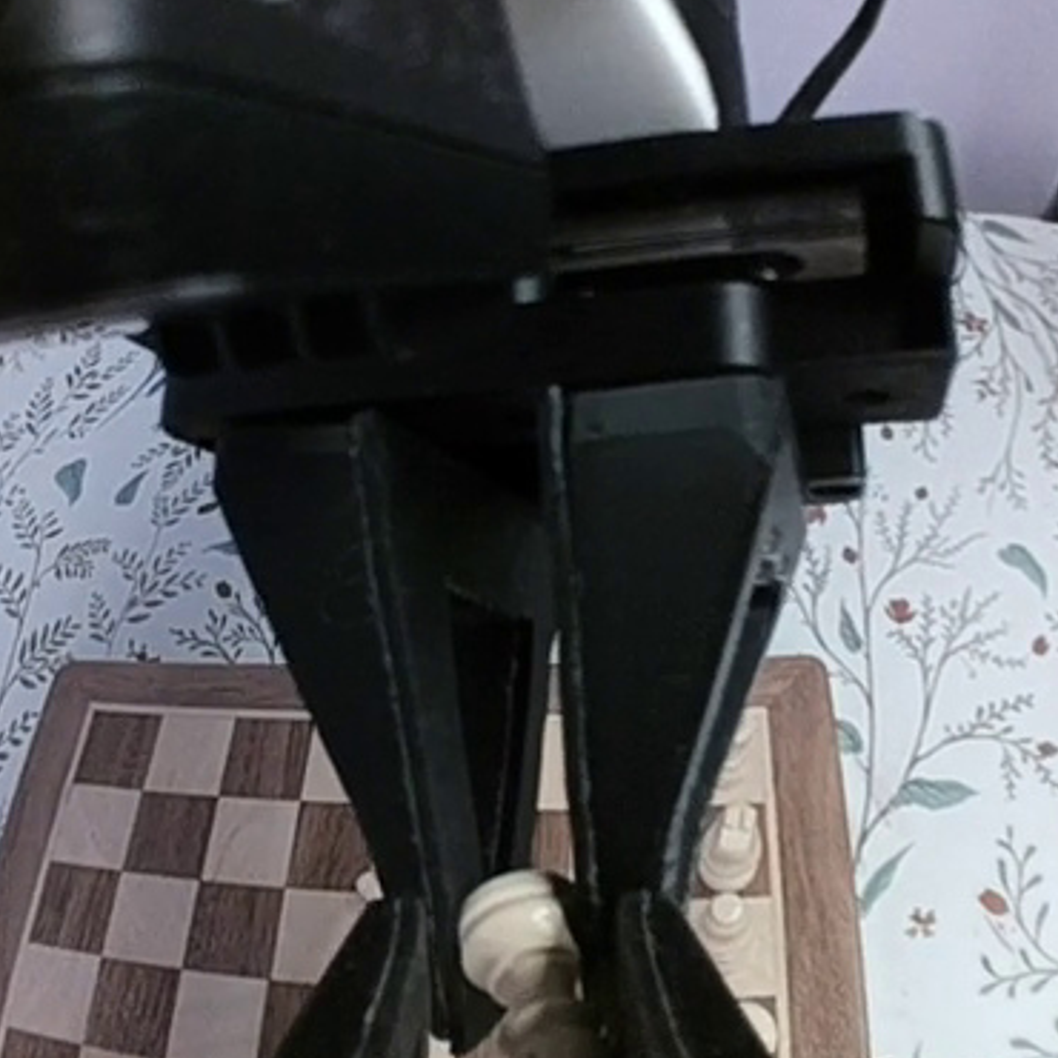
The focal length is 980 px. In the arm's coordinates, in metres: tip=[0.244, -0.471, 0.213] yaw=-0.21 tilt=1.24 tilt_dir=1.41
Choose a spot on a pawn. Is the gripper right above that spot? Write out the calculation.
Pawn: pixel (736, 836)
Where the gripper would land: (519, 937)
Gap right in the image ≈ 0.042 m
Gap up in the image ≈ 0.080 m
Image right, in the arm's axes = (cos(yaw), sin(yaw)) = (cos(-0.21), sin(-0.21)) = (0.978, -0.208)
Image up, in the arm's axes = (-sin(yaw), cos(yaw)) = (0.208, 0.978)
Move = gap right × image right + gap up × image up = 0.042 × (0.978, -0.208) + 0.080 × (0.208, 0.978) = (0.058, 0.070) m
Goal = tip + move = (0.244, -0.471) + (0.058, 0.070) = (0.302, -0.401) m
Distance to move = √(0.058² + 0.070²) = 0.091 m
Lined up (within 0.02 m)? 0.091 ≥ 0.02, so no
